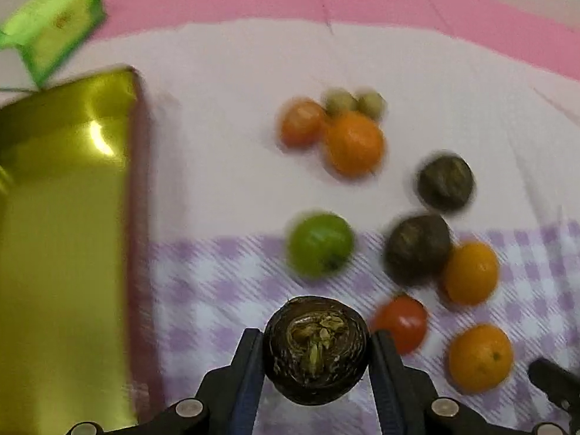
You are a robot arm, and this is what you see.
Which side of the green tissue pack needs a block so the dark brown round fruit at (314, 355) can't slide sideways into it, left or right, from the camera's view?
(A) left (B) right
(B)
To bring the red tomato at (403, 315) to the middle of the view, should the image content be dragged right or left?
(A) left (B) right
(A)
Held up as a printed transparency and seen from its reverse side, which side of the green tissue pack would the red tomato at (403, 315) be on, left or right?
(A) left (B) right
(A)
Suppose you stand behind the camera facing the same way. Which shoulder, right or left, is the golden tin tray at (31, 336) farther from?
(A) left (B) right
(B)
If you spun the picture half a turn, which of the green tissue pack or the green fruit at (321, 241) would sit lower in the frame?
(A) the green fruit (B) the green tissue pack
(B)
